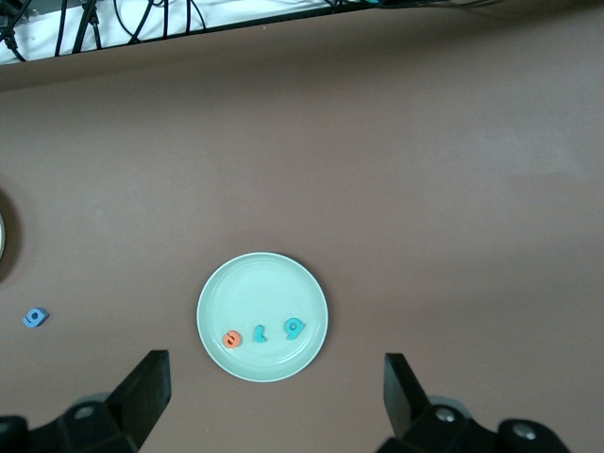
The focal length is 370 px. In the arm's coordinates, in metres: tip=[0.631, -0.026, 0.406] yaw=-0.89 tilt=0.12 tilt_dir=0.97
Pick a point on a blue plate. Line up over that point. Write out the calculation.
Blue plate: at (262, 318)
Where the gripper would land: (304, 268)
Error right in the image ~ -0.066 m
Error up in the image ~ -0.080 m
Image right, in the arm's axes = (cos(yaw), sin(yaw)) = (cos(-0.89), sin(-0.89)) = (0.629, -0.777)
Image up, in the arm's axes = (-sin(yaw), cos(yaw)) = (0.777, 0.629)
Move = error right * image right + error up * image up = -0.066 * (0.629, -0.777) + (-0.080) * (0.777, 0.629) = (-0.104, 0.001) m
New position = tip + move = (0.631, -0.026) + (-0.104, 0.001) = (0.527, -0.025) m
Length of the move = sqrt((-0.104)**2 + 0.001**2) = 0.104 m
Already lined up (within 0.02 m)? 0.104 >= 0.02, so no
